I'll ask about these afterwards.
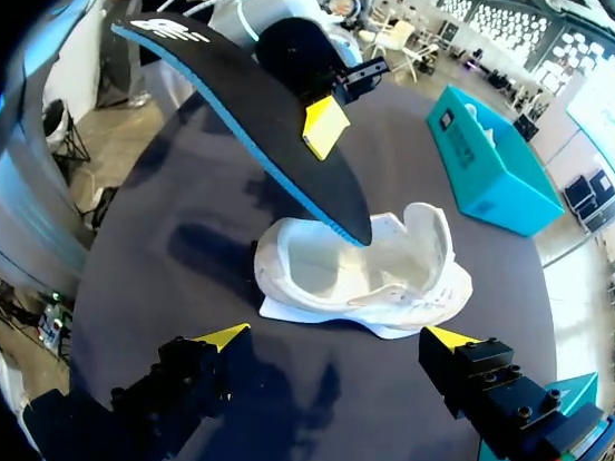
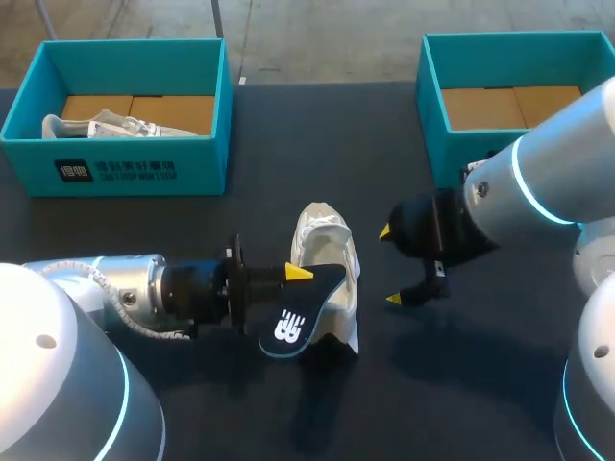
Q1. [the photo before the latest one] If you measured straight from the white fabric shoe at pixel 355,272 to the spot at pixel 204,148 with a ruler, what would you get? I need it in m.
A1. I get 0.332 m.

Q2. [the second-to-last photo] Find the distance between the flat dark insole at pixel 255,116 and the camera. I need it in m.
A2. Maybe 0.099 m.

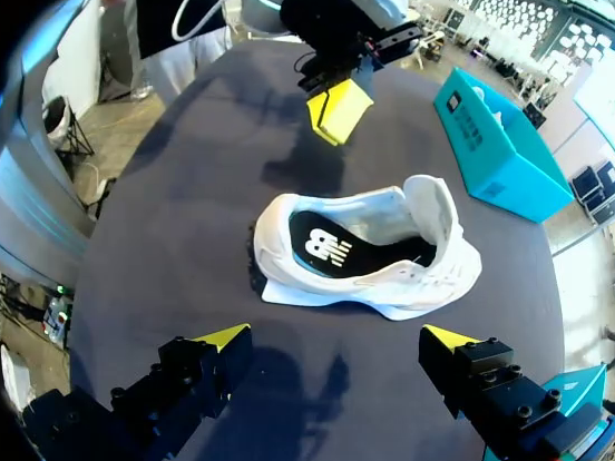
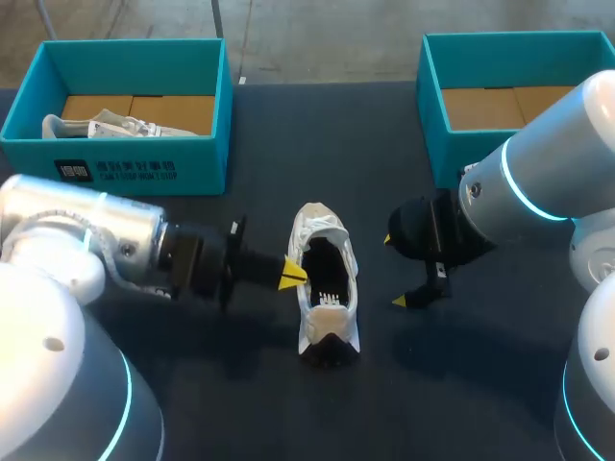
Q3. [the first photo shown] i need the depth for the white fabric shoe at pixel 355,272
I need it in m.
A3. I'd say 0.268 m.

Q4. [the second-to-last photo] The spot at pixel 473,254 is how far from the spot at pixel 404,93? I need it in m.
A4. Looks like 0.507 m.

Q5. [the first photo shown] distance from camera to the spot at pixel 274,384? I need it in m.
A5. I'd say 0.219 m.

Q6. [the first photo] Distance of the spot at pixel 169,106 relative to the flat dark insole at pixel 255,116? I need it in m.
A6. Just about 1.055 m.

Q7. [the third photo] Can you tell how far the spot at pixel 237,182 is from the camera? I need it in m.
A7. Depth: 0.320 m.

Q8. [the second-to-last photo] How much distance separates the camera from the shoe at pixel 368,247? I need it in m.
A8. Roughly 0.236 m from the viewpoint.

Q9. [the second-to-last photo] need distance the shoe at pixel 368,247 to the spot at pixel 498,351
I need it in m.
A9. They're about 0.183 m apart.

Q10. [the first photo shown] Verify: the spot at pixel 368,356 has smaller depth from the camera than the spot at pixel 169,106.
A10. Yes

